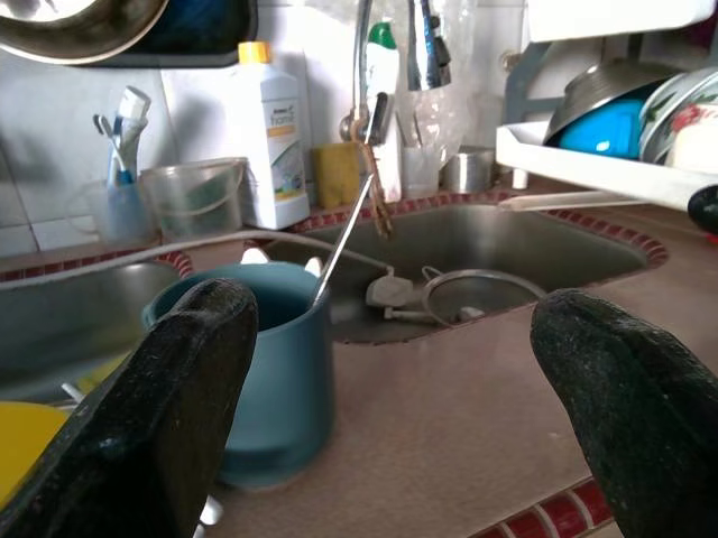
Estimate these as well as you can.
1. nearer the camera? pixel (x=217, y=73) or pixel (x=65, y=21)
pixel (x=65, y=21)
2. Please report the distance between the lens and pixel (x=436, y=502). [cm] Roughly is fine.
21 centimeters
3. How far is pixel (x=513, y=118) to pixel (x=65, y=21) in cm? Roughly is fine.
61 centimeters
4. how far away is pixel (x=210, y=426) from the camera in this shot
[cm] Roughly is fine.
7 centimeters
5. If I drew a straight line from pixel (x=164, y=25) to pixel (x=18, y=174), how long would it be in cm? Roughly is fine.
25 centimeters
